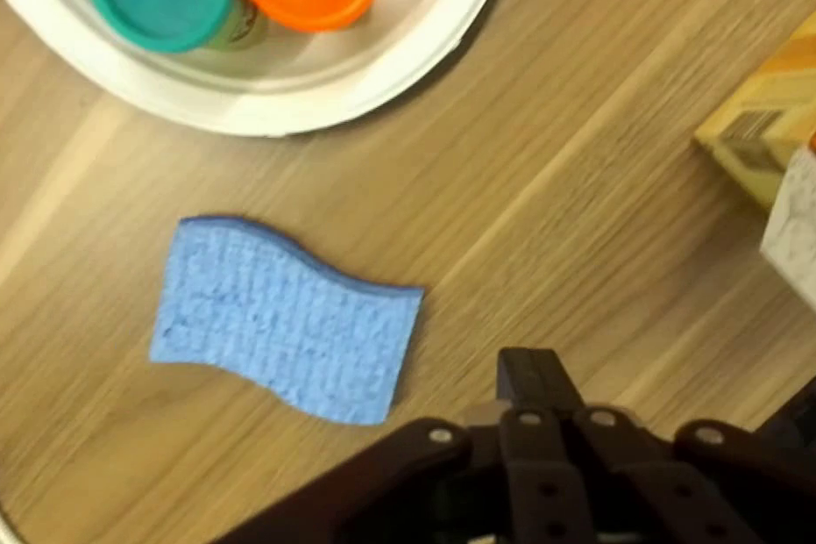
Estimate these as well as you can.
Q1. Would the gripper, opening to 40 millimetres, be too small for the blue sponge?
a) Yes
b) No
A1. a

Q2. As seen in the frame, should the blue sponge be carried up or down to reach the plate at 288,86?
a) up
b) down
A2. a

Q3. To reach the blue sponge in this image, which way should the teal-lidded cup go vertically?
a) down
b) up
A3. a

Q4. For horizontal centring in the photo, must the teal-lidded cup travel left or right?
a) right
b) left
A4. a

